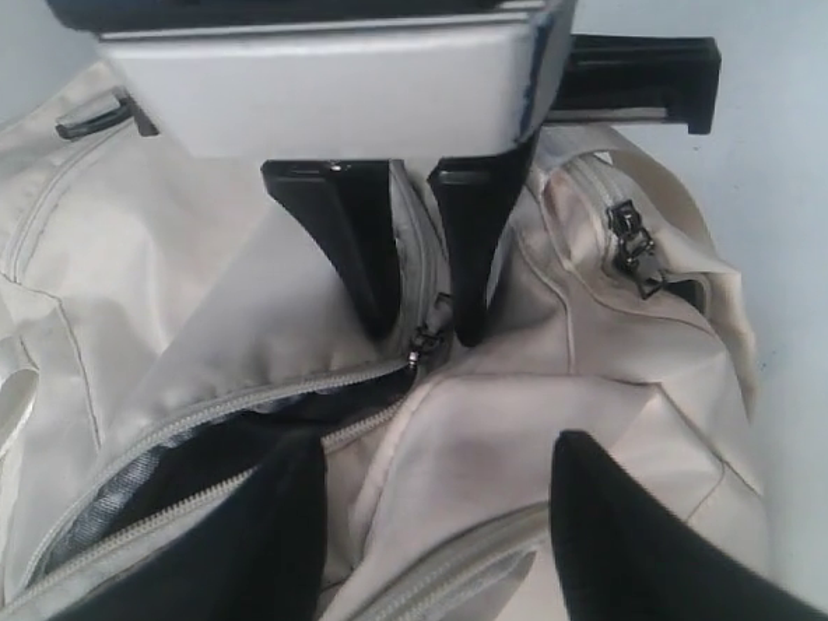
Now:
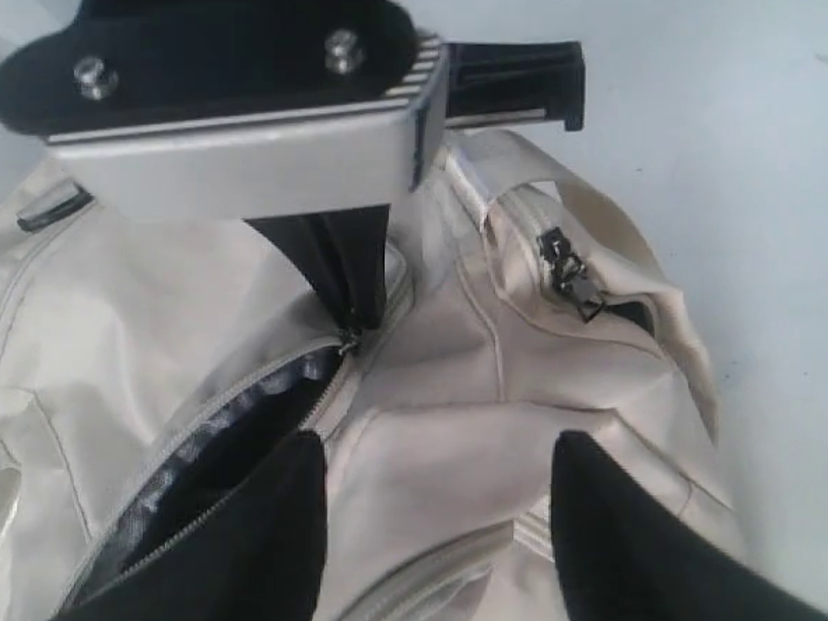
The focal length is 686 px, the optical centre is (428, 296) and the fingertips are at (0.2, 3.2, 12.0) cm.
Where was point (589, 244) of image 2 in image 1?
[658, 220]
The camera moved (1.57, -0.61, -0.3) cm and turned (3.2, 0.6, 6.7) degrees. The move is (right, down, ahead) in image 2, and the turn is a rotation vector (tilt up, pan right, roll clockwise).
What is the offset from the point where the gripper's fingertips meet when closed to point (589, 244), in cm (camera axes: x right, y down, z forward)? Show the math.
In image 1: (658, 220)
Lens distortion: small
With the camera's turn undone = (658, 220) rotated by (-3.2, -0.6, -6.7) degrees = (641, 233)
Shift in x = 641 - 589 = 52 px
Pixels from centre = 641 - 428 = 213 px
Depth = (focal length · move right - pixels from centre · move ahead) / shift = (686 · 1.57 - 213 · (-0.3)) / 52 = (1077.02 - (-63.9)) / 52 = 1140.92 / 52 = 21.9 cm
Right of the camera = (x - centre x) · depth / focal length = (589 - 428) · 21.9 / 686 = 5.1 cm
Down from the camera = (y - centre y) · depth / focal length = (244 - 296) · 21.9 / 686 = -1.7 cm
From the fingertips = (right, down, depth) - fingertips = (5.1, -1.7, 21.9) - (0.2, 3.2, 12.0) = (4.9, -4.9, 9.9) cm
Would closing now pinch that exact spot? no
